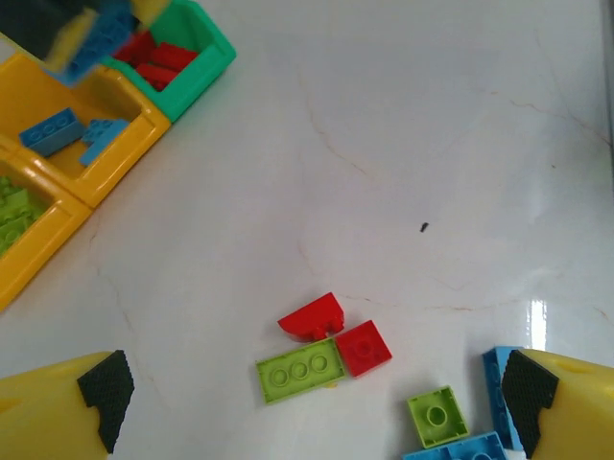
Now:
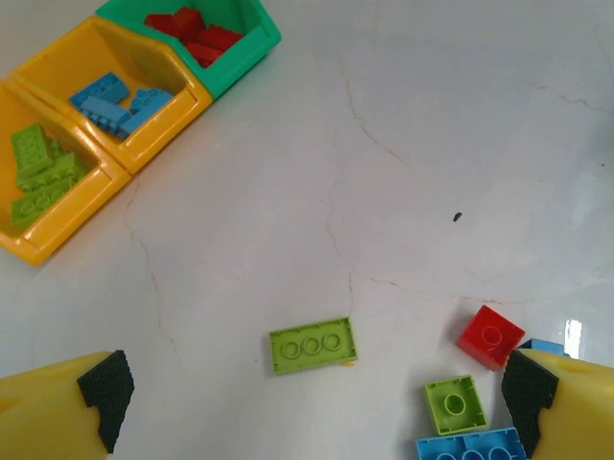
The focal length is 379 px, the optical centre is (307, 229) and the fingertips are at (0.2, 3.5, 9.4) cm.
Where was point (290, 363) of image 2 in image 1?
[280, 391]
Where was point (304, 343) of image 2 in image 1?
[292, 369]
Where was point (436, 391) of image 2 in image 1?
[418, 404]
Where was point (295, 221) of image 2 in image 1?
[267, 244]
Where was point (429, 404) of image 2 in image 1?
[412, 418]
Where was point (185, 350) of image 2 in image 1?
[168, 388]
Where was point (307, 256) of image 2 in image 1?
[284, 279]
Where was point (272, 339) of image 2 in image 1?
[260, 369]
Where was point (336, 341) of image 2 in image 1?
[323, 363]
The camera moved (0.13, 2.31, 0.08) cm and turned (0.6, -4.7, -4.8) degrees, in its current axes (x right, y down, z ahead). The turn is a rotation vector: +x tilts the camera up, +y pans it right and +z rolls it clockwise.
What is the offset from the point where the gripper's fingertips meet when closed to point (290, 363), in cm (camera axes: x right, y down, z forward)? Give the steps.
Match in image 1: (280, 391)
Lens distortion: small
Corrected for the turn = (280, 391) rotated by (-0.6, 4.7, 4.8) degrees = (297, 394)
Shift in y = 394 - 363 = 31 px
Pixels from centre = 394 - 229 = 165 px
Depth = (focal length · move down - pixels from centre · move ahead) / shift = (379 · 2.31 - 165 · 0.08) / 31 = (875.49 - 13.2) / 31 = 862.29 / 31 = 27.8 cm
Right of the camera = (x - centre x) · depth / focal length = (290 - 307) · 27.8 / 379 = -1.2 cm
Down from the camera = (y - centre y) · depth / focal length = (363 - 229) · 27.8 / 379 = 9.8 cm
Offset = (right, down, depth) - fingertips = (-1.2, 9.8, 27.8) - (0.2, 3.5, 9.4) = (-1.4, 6.3, 18.4) cm
Between the fingers? no
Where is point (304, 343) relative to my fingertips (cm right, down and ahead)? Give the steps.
Match in image 1: (292, 369)
Lens distortion: small
Corrected for the turn = (292, 369) rotated by (-0.6, 4.7, 4.8) degrees = (311, 373)
Shift in y = 373 - 343 = 30 px
Pixels from centre = 373 - 229 = 144 px
Depth = (focal length · move down - pixels from centre · move ahead) / shift = (379 · 2.31 - 144 · 0.08) / 30 = (875.49 - 11.52) / 30 = 863.97 / 30 = 28.8 cm
Right of the camera = (x - centre x) · depth / focal length = (304 - 307) · 28.8 / 379 = -0.2 cm
Down from the camera = (y - centre y) · depth / focal length = (343 - 229) · 28.8 / 379 = 8.7 cm
Offset = (right, down, depth) - fingertips = (-0.2, 8.7, 28.8) - (0.2, 3.5, 9.4) = (-0.4, 5.2, 19.4) cm
Between the fingers? no
